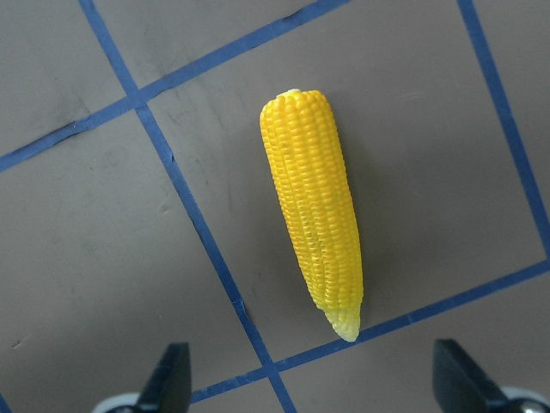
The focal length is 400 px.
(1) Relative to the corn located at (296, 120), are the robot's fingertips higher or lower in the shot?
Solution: In the shot, the robot's fingertips appear lower than the corn located at (296, 120).
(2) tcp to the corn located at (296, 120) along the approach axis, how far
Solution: 0.096 metres along the approach axis.
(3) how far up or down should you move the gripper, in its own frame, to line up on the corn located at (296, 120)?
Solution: Go 0.102 metres up.
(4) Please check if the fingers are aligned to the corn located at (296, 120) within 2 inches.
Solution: no
